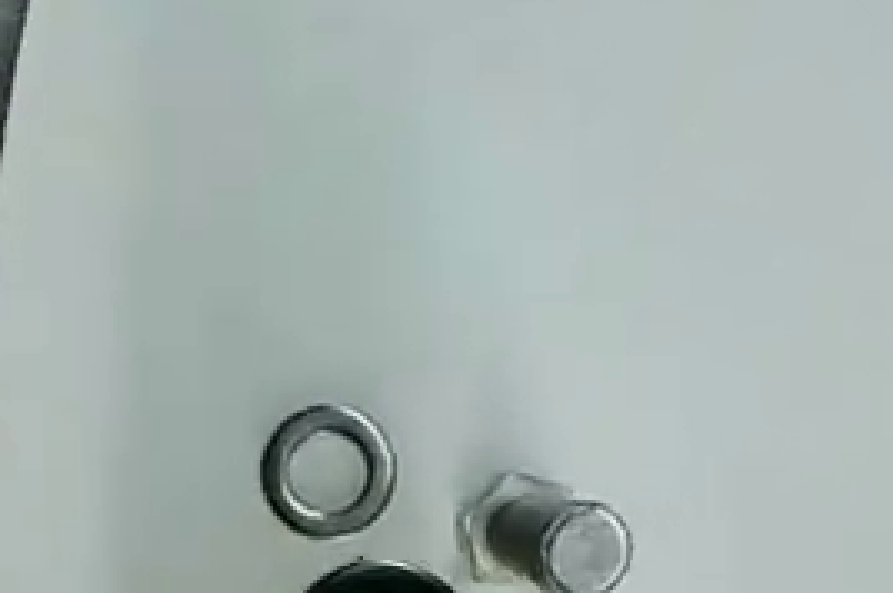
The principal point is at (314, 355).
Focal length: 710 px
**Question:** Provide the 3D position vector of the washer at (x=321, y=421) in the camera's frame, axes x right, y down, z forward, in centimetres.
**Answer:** -0.9, 2.1, 19.1

